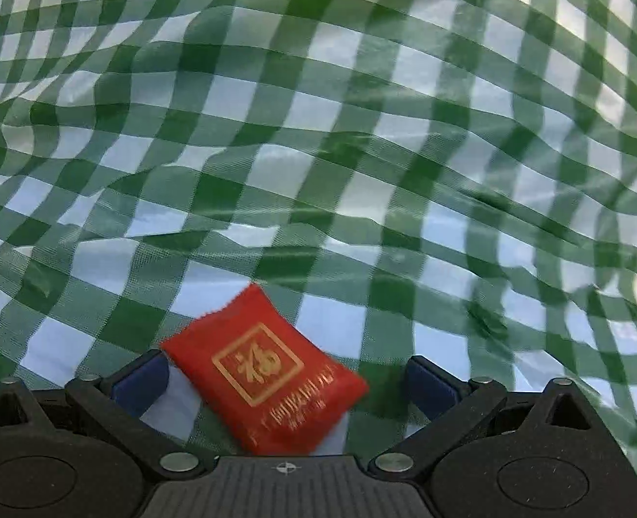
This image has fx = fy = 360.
Now find how far the checked cloth at column 291, row 90 is from the red packet at column 264, row 373. In mm, please. -> 184 millimetres
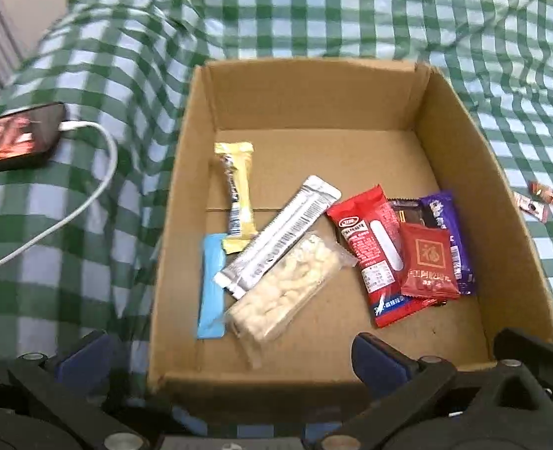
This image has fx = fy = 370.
Now find how far the silver snack sachet at column 278, row 237 is from the cardboard box at column 513, row 231. In mm, please. -> 218 millimetres
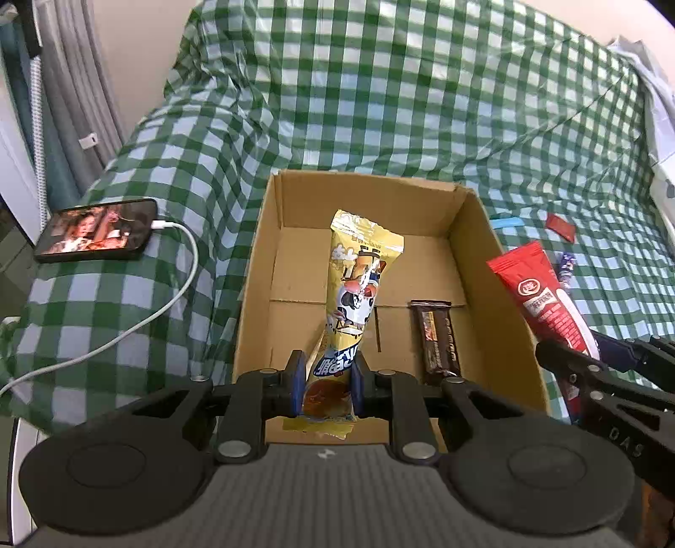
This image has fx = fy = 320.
Now find how far the lit screen at column 99, row 229 is from the open brown cardboard box at column 291, row 198. In mm, please. -> 258 millimetres
